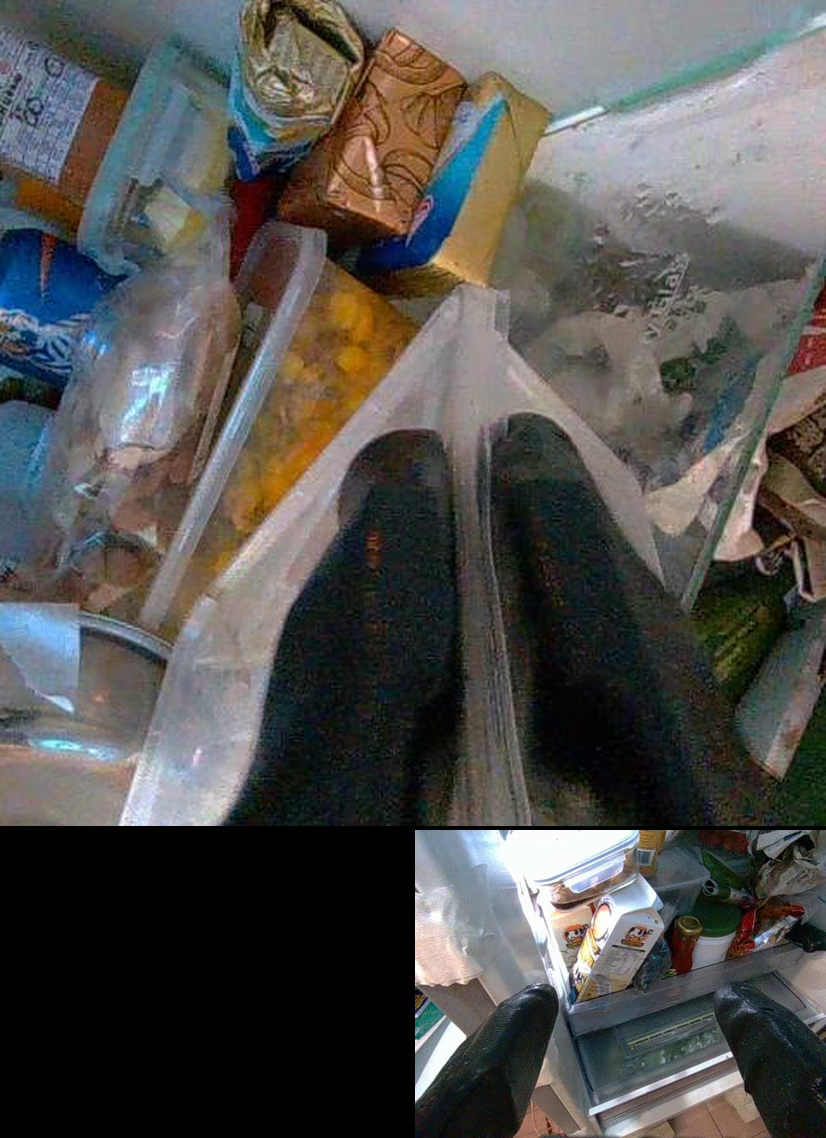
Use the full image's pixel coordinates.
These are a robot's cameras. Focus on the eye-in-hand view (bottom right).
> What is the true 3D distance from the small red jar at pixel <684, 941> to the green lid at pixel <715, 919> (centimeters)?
7 cm.
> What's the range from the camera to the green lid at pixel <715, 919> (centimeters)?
41 cm.
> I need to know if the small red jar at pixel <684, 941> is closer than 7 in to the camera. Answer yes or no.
No.
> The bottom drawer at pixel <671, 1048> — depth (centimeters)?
48 cm.
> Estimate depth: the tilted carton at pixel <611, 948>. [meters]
0.33 m.
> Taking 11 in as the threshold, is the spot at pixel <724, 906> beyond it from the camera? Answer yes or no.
Yes.
